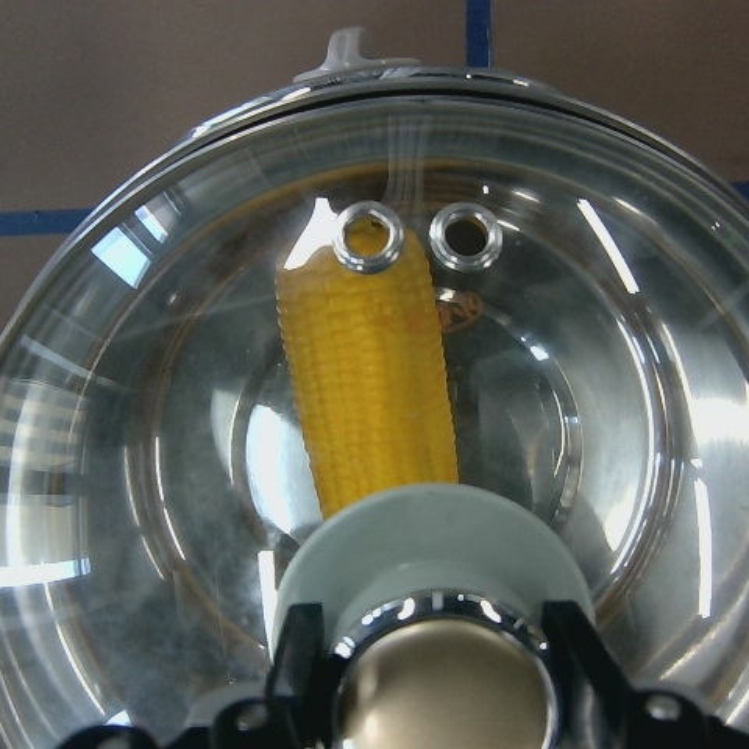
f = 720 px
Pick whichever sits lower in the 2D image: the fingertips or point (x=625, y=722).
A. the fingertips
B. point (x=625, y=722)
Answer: B.
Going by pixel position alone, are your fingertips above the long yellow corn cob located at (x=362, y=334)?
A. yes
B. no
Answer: B.
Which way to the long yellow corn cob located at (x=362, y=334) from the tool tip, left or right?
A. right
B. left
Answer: B.
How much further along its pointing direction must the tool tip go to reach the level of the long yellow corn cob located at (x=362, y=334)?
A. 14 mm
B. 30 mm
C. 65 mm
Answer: C.
